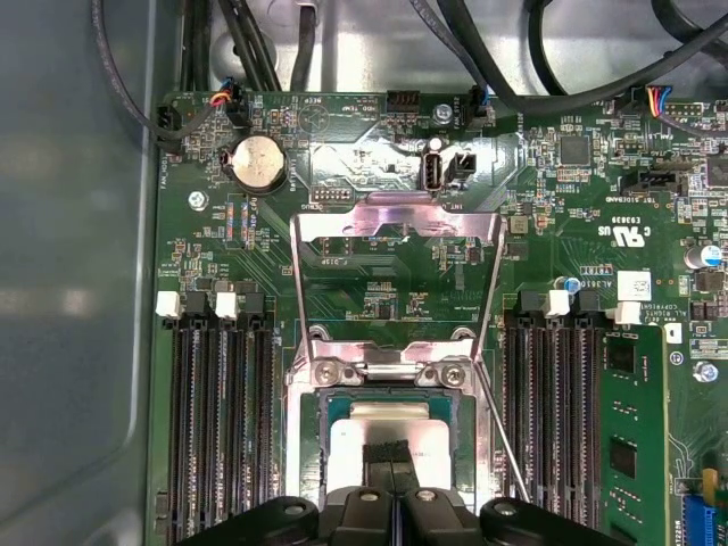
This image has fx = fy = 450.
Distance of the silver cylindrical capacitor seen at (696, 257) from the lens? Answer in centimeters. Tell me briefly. Approximately 16.8 centimetres.
